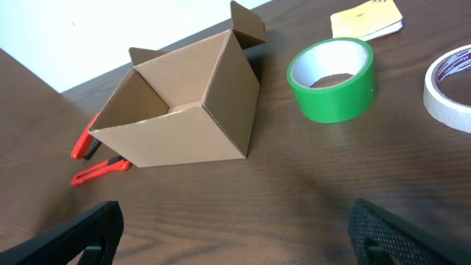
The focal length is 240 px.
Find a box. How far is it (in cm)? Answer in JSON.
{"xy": [175, 118], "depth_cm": 24.7}
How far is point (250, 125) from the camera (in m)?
0.32
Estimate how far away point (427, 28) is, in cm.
28.7
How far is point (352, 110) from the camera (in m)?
0.25
